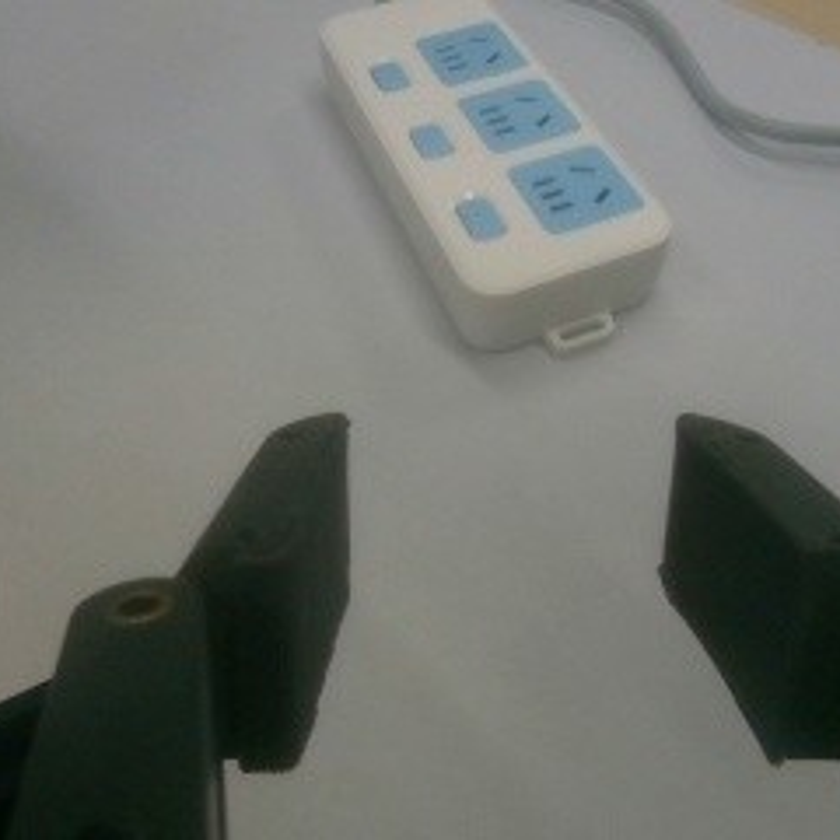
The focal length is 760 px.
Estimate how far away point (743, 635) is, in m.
0.081
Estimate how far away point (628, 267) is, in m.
0.236
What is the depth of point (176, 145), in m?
0.311
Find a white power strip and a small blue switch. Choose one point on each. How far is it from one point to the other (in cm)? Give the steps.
White power strip: pixel (533, 218), depth ≈ 23.9 cm
Small blue switch: pixel (477, 215), depth ≈ 24.1 cm
Difference in the image plane ≈ 1.8 cm
Depth difference = 24.1 - 23.9 = 0.2 cm
Distance = √(difference in the image plane² + depth difference²) = √(1.8² + 0.2²) = 1.8 cm
